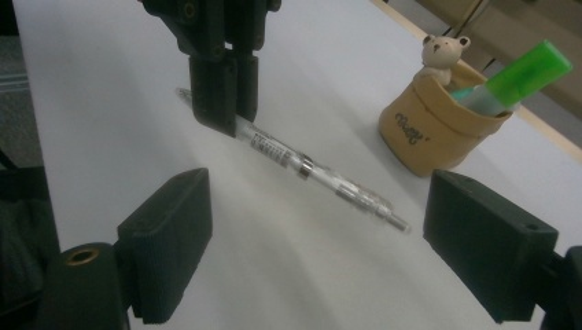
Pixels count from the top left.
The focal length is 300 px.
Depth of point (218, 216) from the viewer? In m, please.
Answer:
approx. 0.199 m
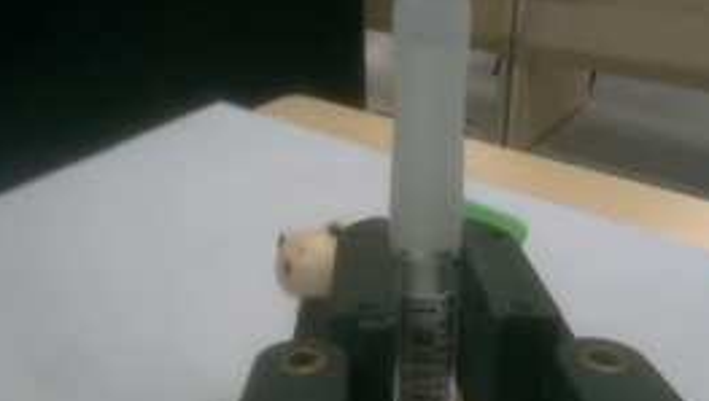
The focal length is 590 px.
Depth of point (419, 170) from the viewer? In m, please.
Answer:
approx. 0.087 m
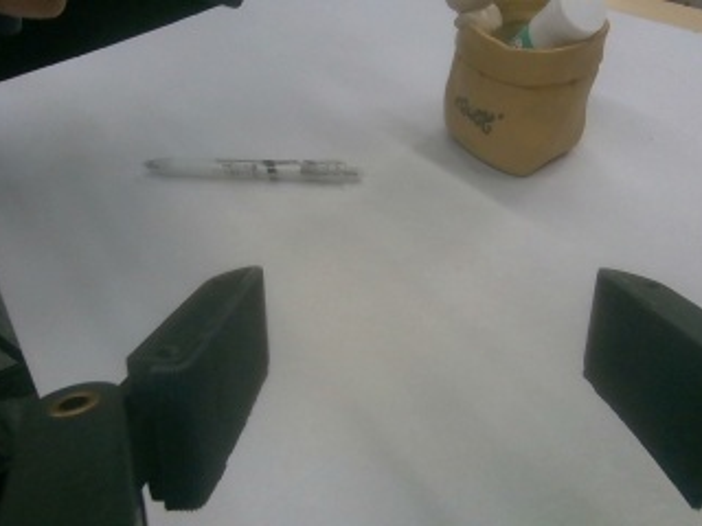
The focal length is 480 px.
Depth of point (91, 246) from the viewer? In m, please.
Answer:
approx. 0.284 m
